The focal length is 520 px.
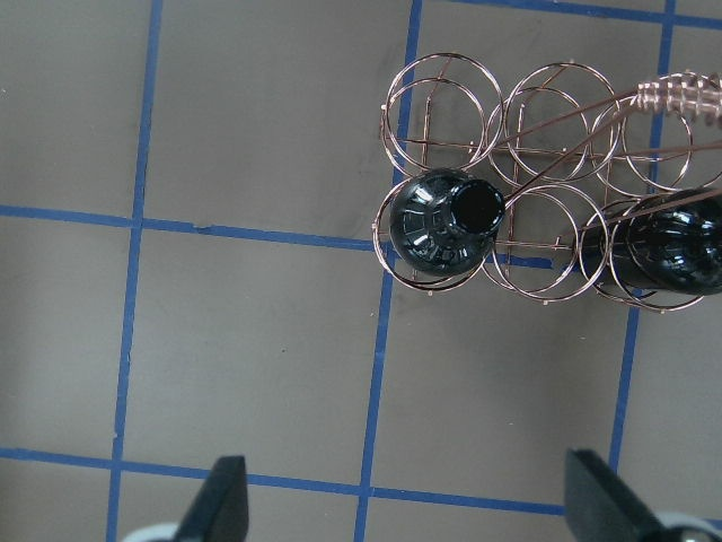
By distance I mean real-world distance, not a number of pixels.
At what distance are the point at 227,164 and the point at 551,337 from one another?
0.350m

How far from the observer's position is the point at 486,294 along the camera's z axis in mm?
499

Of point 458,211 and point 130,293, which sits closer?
point 458,211

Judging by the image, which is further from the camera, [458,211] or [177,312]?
[177,312]

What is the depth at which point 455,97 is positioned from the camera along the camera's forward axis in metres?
0.490

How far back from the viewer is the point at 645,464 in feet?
1.658

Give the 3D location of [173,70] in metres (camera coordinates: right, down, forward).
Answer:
(-0.184, -0.186, 0.491)

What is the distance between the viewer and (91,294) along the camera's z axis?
503 millimetres

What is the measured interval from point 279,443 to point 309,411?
0.043 metres

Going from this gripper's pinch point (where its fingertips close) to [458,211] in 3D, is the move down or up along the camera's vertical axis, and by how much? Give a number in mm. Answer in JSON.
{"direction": "up", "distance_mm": 86}

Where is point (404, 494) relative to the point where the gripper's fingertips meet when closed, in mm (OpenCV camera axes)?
(25, 161, 350)

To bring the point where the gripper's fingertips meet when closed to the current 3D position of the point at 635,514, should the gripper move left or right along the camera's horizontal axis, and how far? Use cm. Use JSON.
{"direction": "right", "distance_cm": 4.6}

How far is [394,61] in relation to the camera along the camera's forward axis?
0.489m

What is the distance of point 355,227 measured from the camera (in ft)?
1.630

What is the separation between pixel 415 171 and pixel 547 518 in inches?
14.27

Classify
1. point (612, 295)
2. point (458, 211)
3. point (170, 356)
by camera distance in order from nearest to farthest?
point (458, 211)
point (612, 295)
point (170, 356)

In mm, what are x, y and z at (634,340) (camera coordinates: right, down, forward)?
(256, 70, 499)

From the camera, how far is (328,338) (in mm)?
503

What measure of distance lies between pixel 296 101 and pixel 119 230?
210 mm

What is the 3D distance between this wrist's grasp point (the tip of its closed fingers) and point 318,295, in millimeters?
348

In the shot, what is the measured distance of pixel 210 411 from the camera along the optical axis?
0.508 metres

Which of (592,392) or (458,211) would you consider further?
(592,392)

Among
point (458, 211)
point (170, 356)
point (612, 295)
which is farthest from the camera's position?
point (170, 356)

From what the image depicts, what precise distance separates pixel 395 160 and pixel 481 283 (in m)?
0.142

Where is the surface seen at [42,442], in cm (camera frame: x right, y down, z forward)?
(-32.1, 17.2, 51.1)

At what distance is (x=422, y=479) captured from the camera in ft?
1.669

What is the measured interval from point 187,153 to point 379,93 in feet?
0.624
